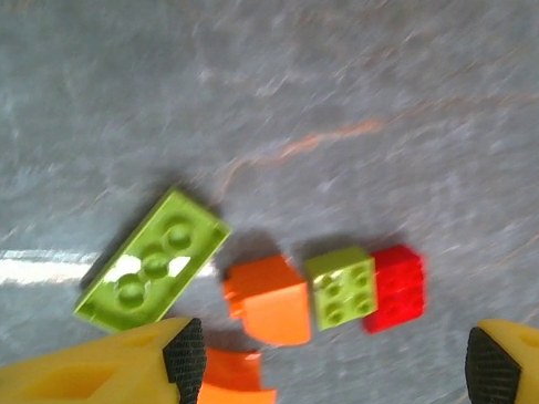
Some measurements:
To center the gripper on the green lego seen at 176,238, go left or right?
It's left for the green lego seen at 176,238.
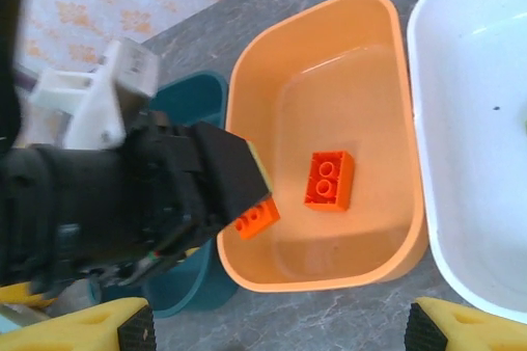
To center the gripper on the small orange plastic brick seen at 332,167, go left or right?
It's right for the small orange plastic brick seen at 332,167.
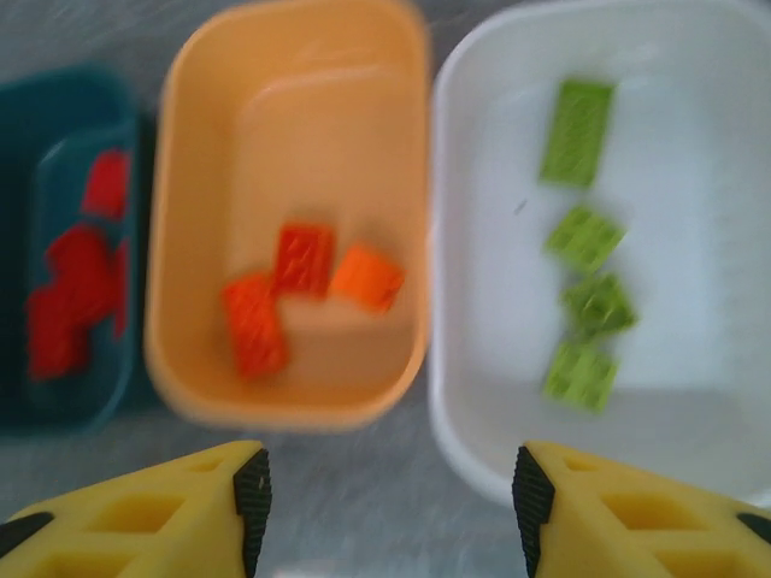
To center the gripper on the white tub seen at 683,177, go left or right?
It's right for the white tub seen at 683,177.
